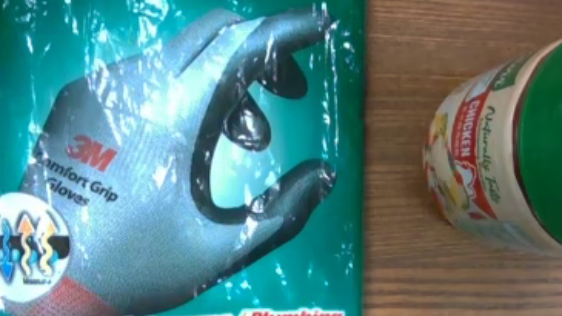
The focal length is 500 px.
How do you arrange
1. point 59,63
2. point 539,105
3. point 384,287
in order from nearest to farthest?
point 539,105 < point 59,63 < point 384,287

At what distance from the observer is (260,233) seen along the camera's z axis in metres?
0.164

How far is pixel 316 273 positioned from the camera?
0.545 ft

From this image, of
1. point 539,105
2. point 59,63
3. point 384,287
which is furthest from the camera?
point 384,287

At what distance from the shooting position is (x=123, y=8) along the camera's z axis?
0.532 ft

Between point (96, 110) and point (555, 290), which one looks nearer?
point (96, 110)

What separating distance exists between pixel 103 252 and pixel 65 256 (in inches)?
0.43

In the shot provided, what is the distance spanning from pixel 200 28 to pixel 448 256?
0.403ft

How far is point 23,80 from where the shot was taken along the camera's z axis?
0.515 ft

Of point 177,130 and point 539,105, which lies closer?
point 539,105

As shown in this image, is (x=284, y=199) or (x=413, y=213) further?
(x=413, y=213)

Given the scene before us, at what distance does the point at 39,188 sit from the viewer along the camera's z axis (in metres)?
0.154

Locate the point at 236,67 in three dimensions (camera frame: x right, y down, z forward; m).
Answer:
(-0.014, -0.029, 0.166)

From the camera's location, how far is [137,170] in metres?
0.160

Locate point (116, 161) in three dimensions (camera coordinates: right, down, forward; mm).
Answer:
(-50, 1, 159)

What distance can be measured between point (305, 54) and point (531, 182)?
0.273ft

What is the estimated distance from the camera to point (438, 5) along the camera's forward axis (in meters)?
0.197

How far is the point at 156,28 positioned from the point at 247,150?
4.7 cm

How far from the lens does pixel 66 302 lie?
151mm

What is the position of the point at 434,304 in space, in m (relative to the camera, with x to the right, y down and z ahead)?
(0.060, 0.057, 0.187)

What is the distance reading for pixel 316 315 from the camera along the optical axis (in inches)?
6.48

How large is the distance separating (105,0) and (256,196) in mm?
75

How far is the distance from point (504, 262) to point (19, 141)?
0.583 feet
